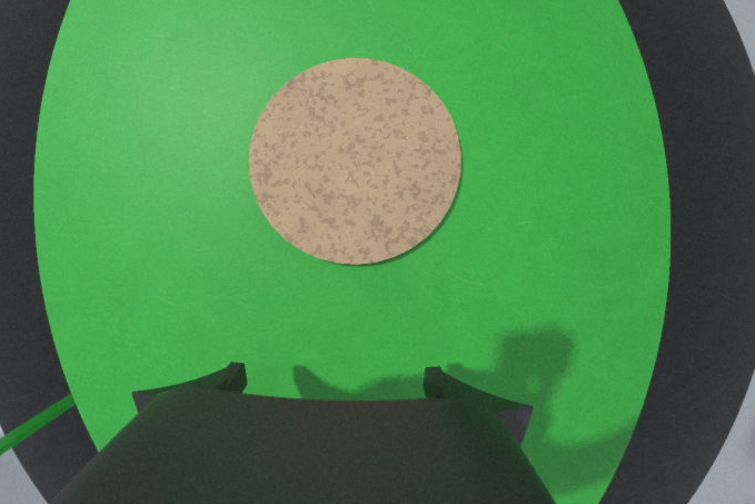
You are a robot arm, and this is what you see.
Input: Is the spot at pixel (47, 305) located at the right of the gripper, in this picture? (yes/no)
Output: no
Input: In this image, is the spot at pixel (649, 138) less than 10 cm from the tips of the fingers? (yes/no)
Output: no
Input: Figure out the three-component gripper-frame offset to the spot at pixel (584, 283). Give it in cm.
Output: right 14.5 cm / up 3.0 cm / forward 3.1 cm
Input: What left-right shift would put the TCP in line with the coaster at (355, 160)? Give it in cm.
Output: right 0.9 cm
